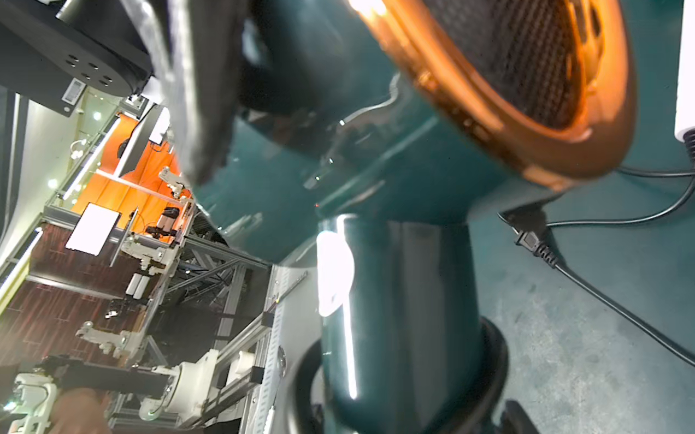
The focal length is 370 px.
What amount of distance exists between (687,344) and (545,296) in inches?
4.41

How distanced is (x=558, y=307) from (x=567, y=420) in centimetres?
8.4

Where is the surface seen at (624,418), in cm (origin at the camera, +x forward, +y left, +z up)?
(22.8, -19.3, -13.2)

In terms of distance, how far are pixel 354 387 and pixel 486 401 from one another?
0.088 feet

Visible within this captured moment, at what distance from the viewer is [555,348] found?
287 mm

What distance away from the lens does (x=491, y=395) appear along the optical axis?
0.072 m

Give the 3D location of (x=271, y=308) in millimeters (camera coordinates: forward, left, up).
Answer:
(910, 169, -200)

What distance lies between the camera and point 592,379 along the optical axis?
0.255 m

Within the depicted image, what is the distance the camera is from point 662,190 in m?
0.255

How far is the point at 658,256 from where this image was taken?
243 mm

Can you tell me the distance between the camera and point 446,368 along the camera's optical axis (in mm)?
71

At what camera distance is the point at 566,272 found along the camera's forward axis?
0.300 m

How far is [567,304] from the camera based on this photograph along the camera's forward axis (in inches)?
11.49

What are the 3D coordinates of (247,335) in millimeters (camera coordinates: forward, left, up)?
(908, 222, -257)

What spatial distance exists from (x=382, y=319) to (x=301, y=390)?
0.096 ft

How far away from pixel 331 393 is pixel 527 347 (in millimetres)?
297

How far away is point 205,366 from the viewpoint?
924mm

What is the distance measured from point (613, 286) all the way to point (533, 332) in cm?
7.9
